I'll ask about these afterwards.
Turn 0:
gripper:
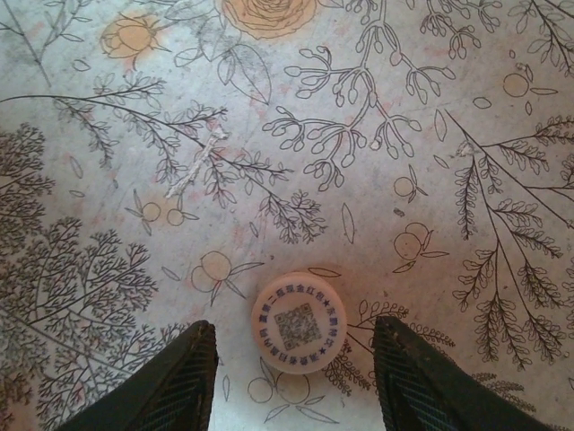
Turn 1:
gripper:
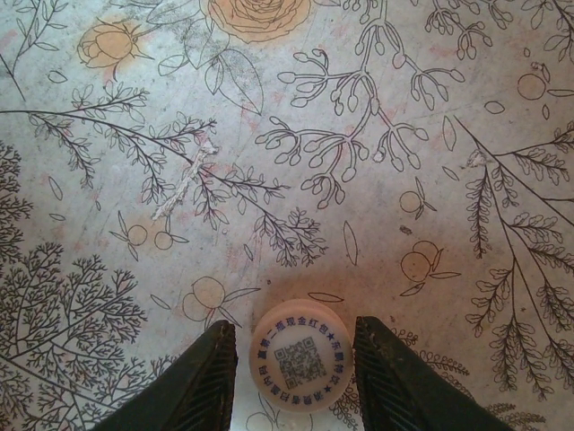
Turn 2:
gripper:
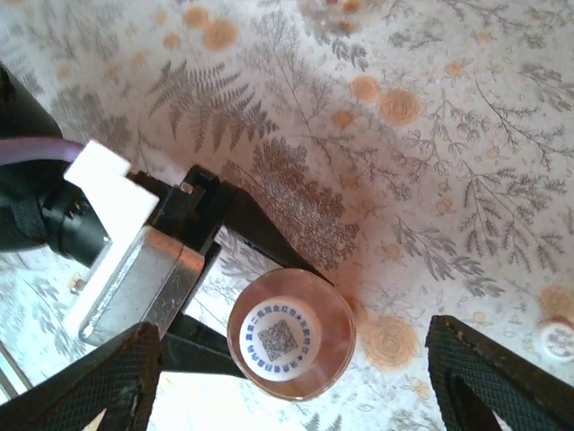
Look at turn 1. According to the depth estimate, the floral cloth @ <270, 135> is 11.5 cm from the camera.
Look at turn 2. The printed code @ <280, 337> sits 12.7 cm from the camera.
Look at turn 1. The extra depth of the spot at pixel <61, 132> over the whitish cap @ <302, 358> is 2.2 cm.
